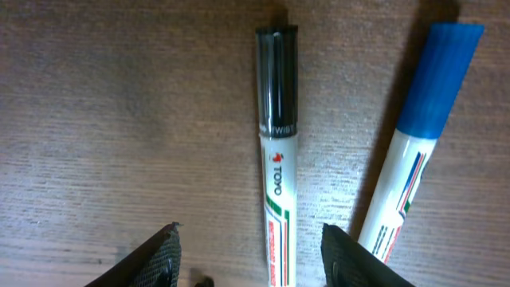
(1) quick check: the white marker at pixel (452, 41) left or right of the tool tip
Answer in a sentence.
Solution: Compared with the jaws, the white marker at pixel (452, 41) is off to the right.
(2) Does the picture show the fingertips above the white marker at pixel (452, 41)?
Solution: No.
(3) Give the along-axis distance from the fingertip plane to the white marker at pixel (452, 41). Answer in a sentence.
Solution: In the pointing direction, the distance still to close between the jaws and the white marker at pixel (452, 41) is 0.019 m.
